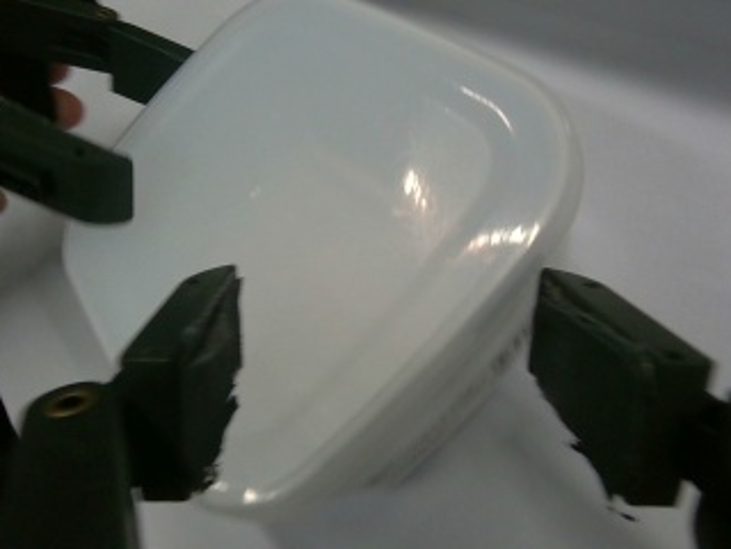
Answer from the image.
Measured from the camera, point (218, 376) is eight centimetres away.
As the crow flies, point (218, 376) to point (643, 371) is six centimetres.
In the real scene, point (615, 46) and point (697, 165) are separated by six centimetres, point to point.
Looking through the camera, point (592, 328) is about eight centimetres away.
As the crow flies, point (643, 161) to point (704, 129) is two centimetres.
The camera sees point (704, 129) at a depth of sixteen centimetres.
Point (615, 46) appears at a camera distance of eighteen centimetres.
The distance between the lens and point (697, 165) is fifteen centimetres.
